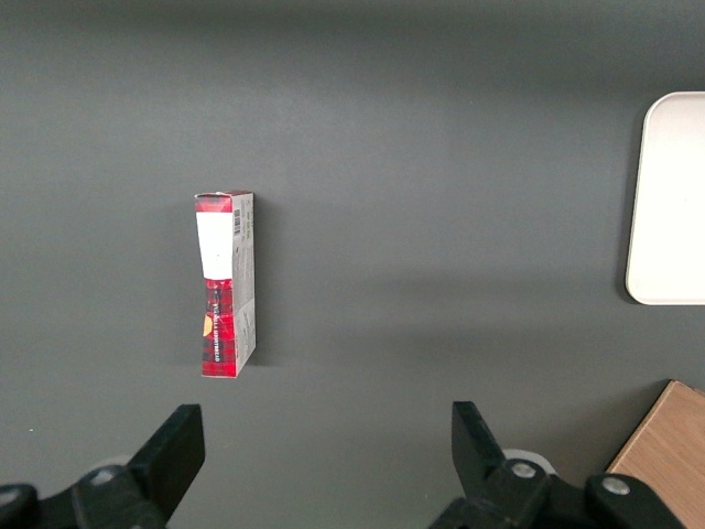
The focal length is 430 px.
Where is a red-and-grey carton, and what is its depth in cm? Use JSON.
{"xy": [226, 282], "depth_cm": 44.4}
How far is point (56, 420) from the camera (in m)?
0.573
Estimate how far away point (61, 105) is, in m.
0.499
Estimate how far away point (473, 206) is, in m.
0.528
